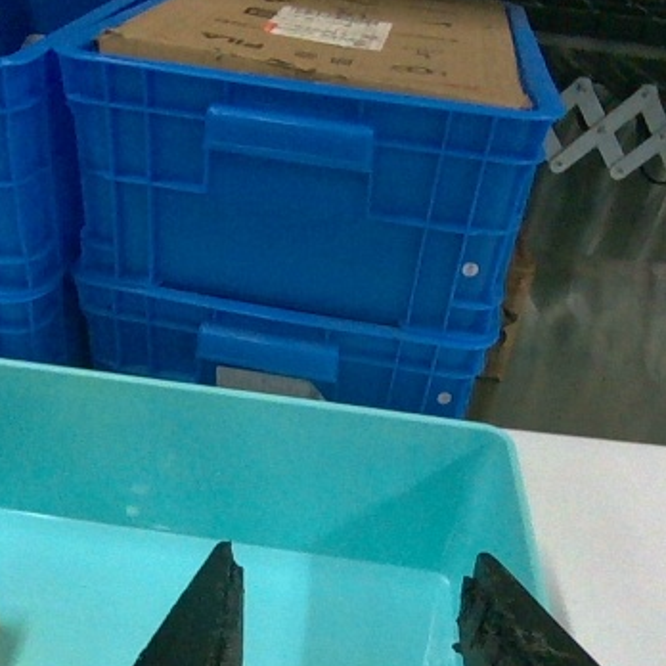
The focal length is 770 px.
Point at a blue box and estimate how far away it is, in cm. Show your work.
Pixel: (322, 199)
Edges: (85, 203), (535, 169)
Size in pixels = sqrt((535 - 85)^2 + (203 - 169)^2) = 451 px
Actual size ≈ 30.2 cm
Distance from the camera = focal length * actual size / size in pixels = 770 * 30.2 / 451 = 51.6 cm
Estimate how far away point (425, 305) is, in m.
0.536
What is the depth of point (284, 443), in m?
0.391
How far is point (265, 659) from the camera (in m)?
0.374
